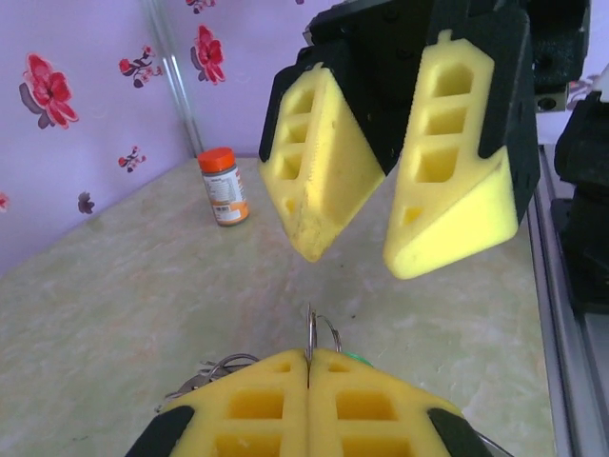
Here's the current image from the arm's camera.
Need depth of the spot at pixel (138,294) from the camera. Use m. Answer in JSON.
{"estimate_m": 0.458}
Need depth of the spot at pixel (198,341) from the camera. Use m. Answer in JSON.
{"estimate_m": 0.371}
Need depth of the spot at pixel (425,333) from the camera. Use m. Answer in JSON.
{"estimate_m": 0.333}
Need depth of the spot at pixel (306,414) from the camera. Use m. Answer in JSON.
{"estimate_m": 0.063}
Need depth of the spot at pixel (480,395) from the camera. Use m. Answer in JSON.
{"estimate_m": 0.274}
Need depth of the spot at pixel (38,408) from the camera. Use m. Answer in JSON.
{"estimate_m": 0.331}
